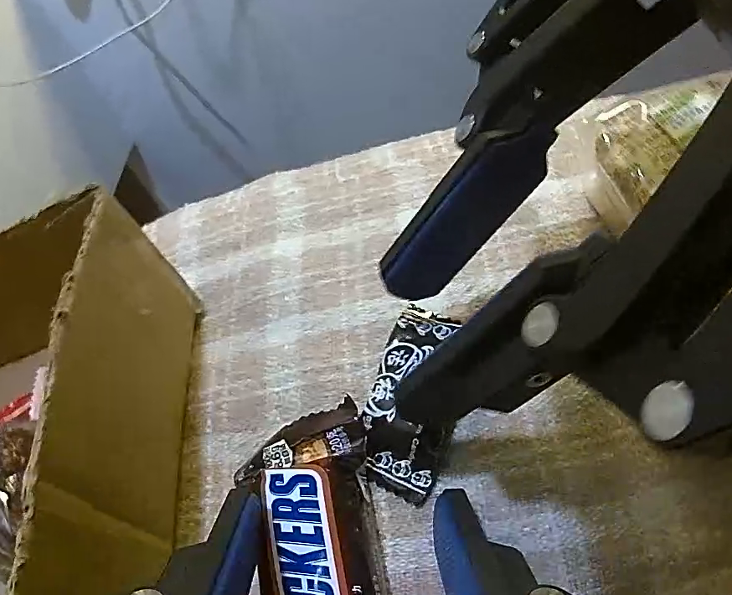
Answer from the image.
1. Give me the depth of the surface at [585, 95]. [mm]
I'd estimate 102 mm.
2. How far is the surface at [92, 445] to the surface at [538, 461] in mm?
About 110 mm.
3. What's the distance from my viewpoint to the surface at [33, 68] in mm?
437 mm, roughly.
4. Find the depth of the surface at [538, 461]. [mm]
120 mm or so.
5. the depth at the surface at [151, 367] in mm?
I'd say 142 mm.
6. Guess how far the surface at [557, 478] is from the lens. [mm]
That's 116 mm.
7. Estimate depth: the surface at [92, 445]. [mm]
Its depth is about 106 mm.
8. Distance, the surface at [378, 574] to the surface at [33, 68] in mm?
Looks like 587 mm.
